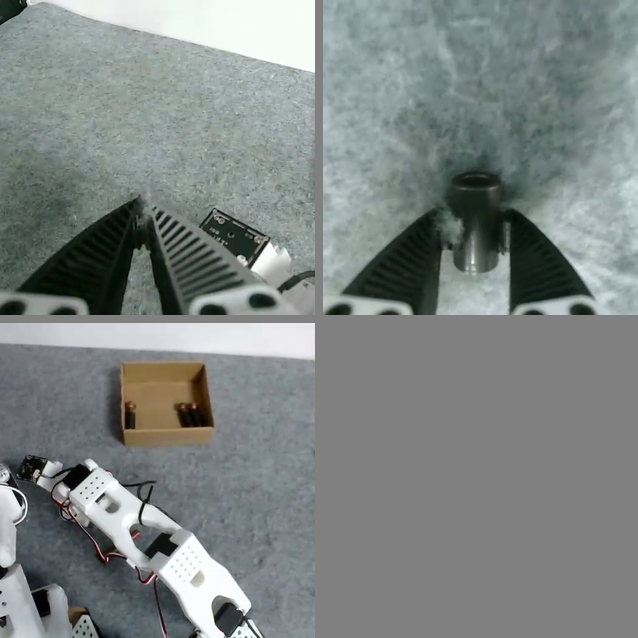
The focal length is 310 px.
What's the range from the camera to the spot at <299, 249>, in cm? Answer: About 28.6 cm
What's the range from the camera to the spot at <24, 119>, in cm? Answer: About 38.7 cm
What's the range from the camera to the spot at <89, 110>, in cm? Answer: About 39.5 cm
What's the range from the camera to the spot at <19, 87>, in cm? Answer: About 42.2 cm
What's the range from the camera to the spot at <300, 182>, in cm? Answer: About 32.7 cm
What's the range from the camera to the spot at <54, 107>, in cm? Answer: About 39.9 cm
